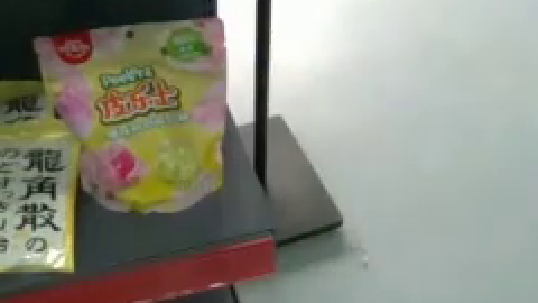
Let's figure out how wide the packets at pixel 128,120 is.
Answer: 14.9 centimeters
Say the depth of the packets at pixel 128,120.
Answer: 70.1 centimeters
